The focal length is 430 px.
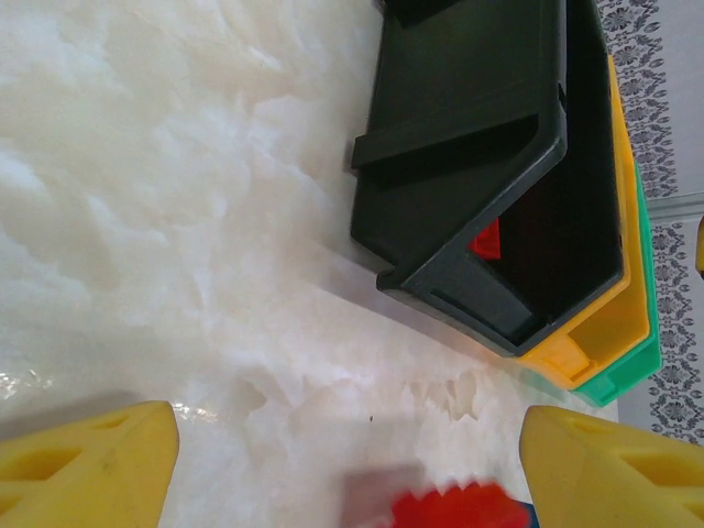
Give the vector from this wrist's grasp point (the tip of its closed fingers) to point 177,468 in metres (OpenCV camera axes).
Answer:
(-0.042, 0.015, 0.013)

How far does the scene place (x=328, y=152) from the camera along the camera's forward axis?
164 mm

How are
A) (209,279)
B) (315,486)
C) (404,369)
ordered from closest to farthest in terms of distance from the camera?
1. (209,279)
2. (315,486)
3. (404,369)

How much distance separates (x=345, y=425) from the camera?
158mm

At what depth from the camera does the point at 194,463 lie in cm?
11.0

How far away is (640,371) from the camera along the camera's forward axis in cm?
38.0

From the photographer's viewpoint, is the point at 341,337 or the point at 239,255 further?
the point at 341,337

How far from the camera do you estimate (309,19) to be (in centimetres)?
16.2

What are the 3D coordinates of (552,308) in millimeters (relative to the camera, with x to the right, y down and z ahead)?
(101, 20, 209)

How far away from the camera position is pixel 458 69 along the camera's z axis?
0.524 feet

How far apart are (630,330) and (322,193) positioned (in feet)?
0.82

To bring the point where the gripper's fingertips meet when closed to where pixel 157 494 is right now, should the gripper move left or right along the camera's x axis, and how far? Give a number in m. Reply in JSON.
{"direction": "left", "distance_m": 0.039}

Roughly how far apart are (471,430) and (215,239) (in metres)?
0.19

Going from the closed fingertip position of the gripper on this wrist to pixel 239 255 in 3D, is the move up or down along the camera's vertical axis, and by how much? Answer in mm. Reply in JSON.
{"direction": "up", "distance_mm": 38}

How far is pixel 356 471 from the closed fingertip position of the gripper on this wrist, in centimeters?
7.9

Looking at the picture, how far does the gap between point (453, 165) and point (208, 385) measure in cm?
10.2

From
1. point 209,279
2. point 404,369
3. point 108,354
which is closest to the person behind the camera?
point 108,354

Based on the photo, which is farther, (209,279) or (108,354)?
(209,279)

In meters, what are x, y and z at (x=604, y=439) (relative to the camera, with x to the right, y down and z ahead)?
(0.045, 0.030, 0.074)

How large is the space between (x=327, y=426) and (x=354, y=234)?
0.07 m

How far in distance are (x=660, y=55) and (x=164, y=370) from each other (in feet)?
2.10

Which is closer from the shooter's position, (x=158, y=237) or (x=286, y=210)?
(x=158, y=237)

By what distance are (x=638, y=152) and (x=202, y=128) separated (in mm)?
761

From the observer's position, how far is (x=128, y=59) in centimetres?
10.6

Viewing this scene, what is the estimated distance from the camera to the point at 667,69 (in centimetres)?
52.4

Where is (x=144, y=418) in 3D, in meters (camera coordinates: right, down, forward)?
(-0.038, 0.028, 0.081)

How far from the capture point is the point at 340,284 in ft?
0.54
